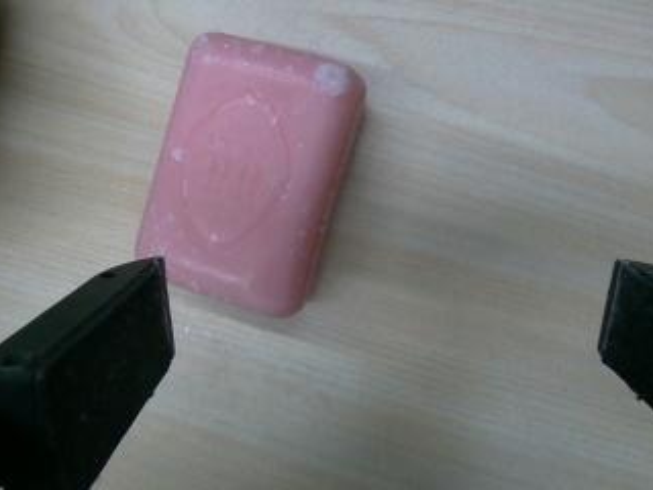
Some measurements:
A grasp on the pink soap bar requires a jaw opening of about 0.052 metres.
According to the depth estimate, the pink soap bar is 0.125 metres from the camera.
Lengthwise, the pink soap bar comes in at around 0.074 metres.
